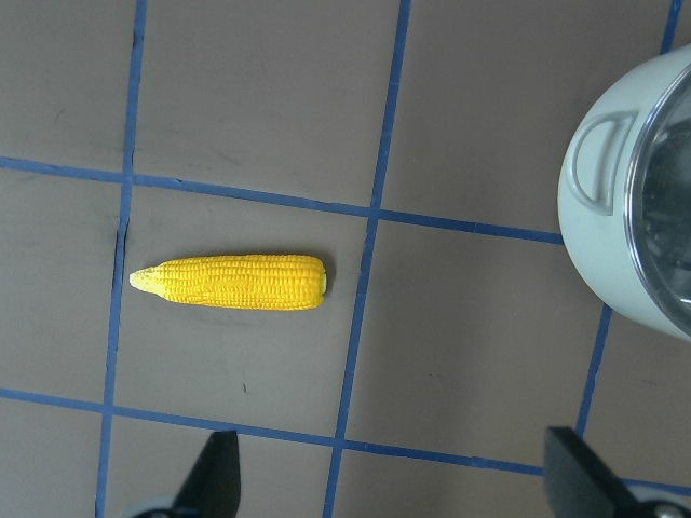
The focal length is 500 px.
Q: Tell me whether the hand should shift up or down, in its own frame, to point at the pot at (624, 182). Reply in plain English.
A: It's up.
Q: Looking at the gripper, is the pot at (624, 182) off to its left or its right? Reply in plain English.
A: I'd say right.
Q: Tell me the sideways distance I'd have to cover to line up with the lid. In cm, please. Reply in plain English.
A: Just about 25.6 cm right.
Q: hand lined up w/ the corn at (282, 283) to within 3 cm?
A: nope
